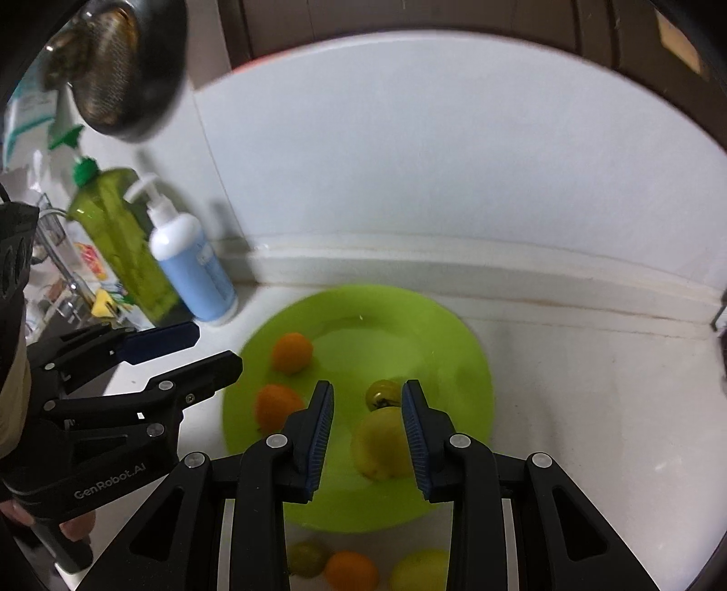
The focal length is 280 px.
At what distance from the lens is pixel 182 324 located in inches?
5.98

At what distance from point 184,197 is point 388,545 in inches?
16.02

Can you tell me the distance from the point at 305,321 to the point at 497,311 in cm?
19.4

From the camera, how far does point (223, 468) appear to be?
0.067m

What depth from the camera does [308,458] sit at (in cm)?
7.3

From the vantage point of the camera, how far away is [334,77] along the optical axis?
159 millimetres

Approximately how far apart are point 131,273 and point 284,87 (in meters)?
0.239

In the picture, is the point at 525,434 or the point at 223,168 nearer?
the point at 525,434

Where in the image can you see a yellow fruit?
(420, 569)

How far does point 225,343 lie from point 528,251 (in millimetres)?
332

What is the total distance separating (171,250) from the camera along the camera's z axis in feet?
0.700

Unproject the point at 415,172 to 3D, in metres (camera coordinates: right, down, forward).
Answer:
(0.040, -0.118, 0.213)

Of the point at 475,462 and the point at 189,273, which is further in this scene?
the point at 189,273

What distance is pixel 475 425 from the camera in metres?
0.176

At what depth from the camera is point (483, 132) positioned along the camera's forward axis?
171mm

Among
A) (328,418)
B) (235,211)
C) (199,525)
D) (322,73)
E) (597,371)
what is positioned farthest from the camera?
(235,211)

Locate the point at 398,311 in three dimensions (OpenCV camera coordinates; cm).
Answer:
(2.9, -0.1, 26.0)

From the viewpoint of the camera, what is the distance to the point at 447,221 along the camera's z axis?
24.2 centimetres
